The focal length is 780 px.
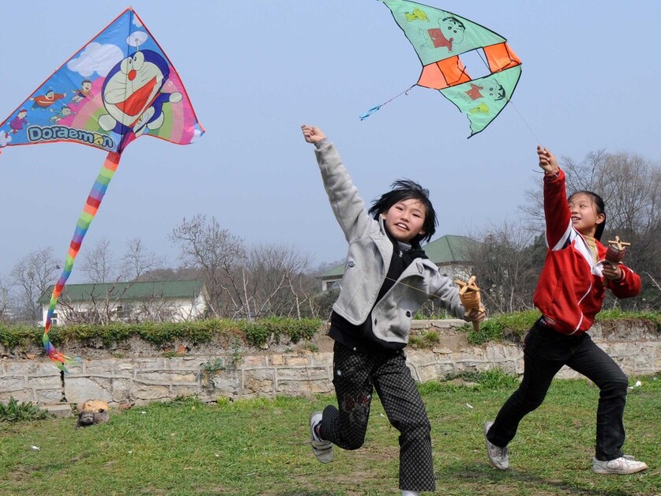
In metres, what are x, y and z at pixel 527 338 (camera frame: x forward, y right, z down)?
(4.87, 1.21, 0.56)

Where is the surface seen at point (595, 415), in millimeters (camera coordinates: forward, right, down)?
(7568, 2516, 1602)

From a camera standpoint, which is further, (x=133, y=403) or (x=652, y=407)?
(x=133, y=403)

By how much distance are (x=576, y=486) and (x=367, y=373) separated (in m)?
1.61

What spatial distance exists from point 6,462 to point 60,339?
3.68 meters

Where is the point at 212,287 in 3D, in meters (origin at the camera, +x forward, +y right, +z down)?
(17.30, -2.65, 0.89)

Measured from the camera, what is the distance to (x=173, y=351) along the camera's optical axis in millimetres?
9846

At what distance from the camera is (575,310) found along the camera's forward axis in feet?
14.9

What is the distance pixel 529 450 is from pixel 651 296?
2640cm

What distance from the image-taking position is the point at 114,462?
19.4 ft

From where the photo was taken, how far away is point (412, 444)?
152 inches

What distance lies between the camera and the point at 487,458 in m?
5.58

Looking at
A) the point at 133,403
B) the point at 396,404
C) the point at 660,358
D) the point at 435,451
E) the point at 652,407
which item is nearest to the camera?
the point at 396,404

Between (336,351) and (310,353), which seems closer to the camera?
(336,351)

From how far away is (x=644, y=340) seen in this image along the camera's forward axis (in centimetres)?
1231

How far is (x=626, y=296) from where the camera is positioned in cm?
487

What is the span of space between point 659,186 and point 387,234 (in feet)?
129

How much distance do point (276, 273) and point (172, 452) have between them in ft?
72.8

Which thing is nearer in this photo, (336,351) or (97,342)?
(336,351)

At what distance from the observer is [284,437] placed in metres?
6.93

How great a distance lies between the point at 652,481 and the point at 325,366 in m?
6.01

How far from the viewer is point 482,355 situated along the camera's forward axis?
11.1 metres

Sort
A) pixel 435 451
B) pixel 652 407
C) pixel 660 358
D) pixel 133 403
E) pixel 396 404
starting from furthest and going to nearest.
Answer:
pixel 660 358 > pixel 133 403 > pixel 652 407 > pixel 435 451 > pixel 396 404
